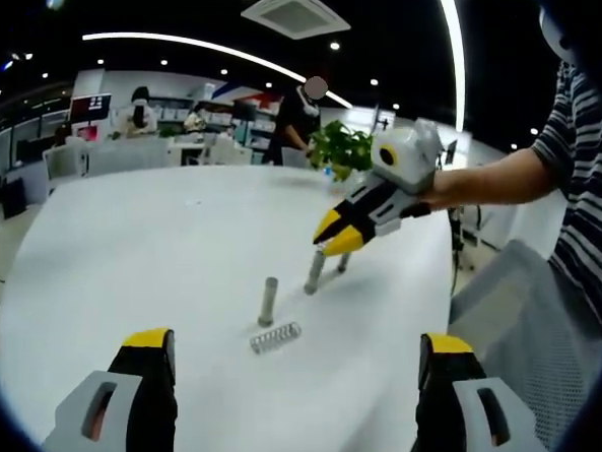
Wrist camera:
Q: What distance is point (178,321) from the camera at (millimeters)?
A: Around 182 millimeters.
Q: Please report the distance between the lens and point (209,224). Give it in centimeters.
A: 41.1 centimeters.
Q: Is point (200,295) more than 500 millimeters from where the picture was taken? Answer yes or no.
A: no
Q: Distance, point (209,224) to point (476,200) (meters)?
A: That's roughly 0.482 meters.
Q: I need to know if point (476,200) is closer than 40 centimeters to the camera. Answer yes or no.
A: yes
